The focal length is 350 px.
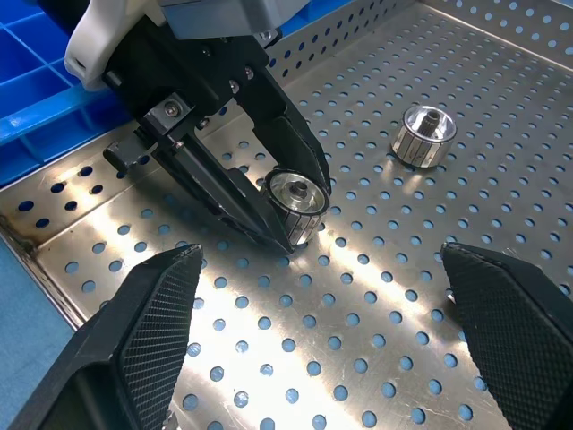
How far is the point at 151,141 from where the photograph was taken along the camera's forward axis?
155mm

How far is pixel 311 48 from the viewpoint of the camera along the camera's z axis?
0.28 meters

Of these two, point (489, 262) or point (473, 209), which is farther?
point (473, 209)

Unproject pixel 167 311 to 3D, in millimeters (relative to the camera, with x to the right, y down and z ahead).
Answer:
(-25, 21, 77)

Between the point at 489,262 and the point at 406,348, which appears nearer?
the point at 489,262

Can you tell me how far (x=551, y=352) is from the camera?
0.200ft

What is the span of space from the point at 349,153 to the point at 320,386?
15.3 cm

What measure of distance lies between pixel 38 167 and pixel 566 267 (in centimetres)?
29.9

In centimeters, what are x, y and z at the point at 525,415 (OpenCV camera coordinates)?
(4.7, 3.8, 6.7)

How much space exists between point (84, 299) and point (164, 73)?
11.6cm

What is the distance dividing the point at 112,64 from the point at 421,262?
183mm

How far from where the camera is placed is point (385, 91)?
11.54 inches

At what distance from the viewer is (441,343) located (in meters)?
0.18

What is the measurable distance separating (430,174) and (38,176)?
23.2 centimetres

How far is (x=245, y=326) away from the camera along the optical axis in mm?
174

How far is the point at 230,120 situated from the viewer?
0.25 meters

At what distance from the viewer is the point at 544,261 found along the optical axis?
0.21m

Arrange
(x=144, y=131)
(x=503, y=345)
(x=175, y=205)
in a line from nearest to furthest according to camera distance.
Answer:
(x=503, y=345) → (x=144, y=131) → (x=175, y=205)

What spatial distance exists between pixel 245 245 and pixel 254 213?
3.7cm

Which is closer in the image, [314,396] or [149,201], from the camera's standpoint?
[314,396]

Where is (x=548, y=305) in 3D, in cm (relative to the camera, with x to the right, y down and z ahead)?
(4.9, 1.6, 6.4)

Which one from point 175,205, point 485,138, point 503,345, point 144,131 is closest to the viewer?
point 503,345

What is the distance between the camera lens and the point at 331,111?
0.894 ft
